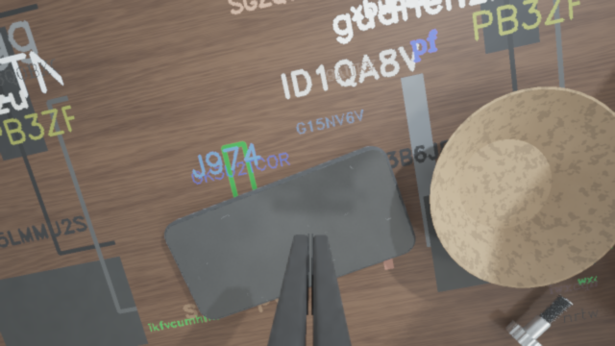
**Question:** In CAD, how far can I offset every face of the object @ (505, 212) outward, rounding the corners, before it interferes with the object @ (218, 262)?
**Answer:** about 2.0 cm

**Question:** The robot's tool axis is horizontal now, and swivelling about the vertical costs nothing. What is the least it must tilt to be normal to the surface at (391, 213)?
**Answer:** about 90°

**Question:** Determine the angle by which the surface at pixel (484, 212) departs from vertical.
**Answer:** about 90°

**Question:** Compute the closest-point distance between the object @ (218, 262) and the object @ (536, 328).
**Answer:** about 8.3 cm

